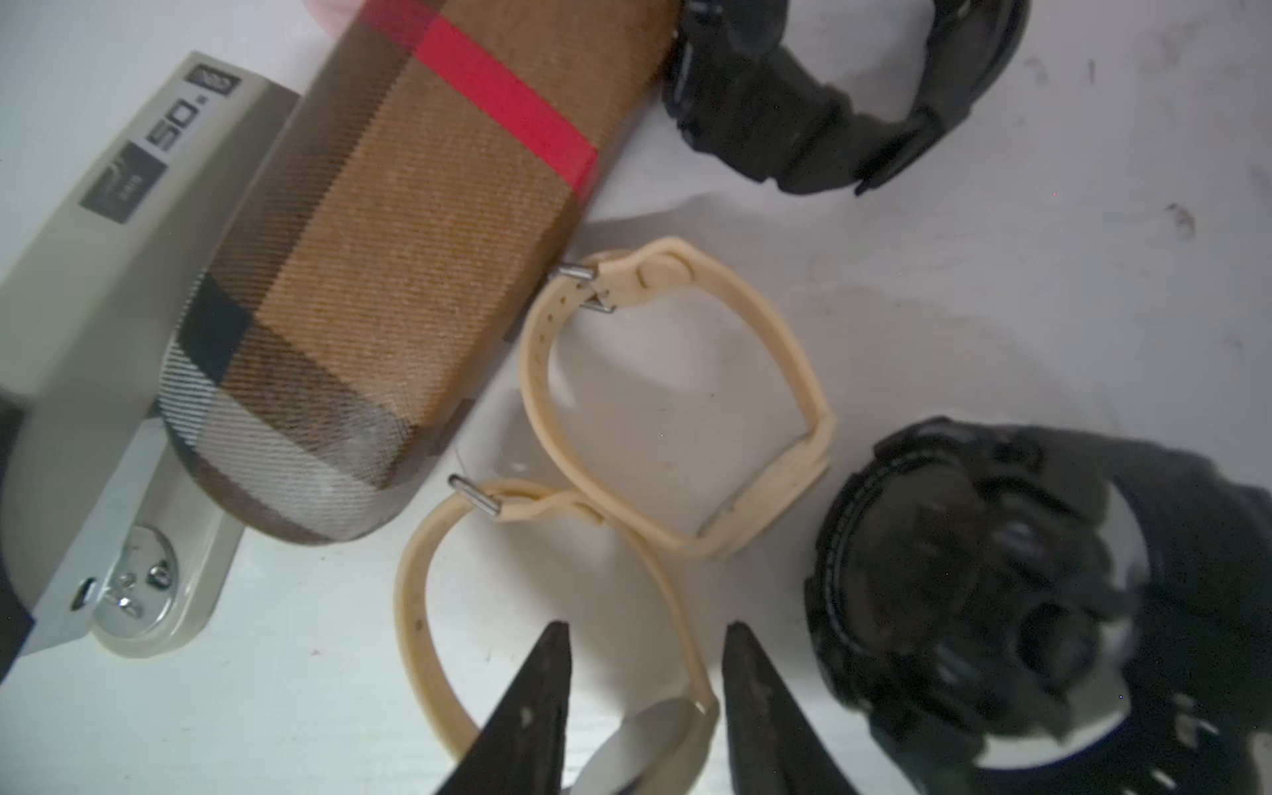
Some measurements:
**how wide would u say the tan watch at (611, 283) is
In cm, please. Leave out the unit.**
7.1

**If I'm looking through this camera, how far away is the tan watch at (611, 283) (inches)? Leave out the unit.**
4.3

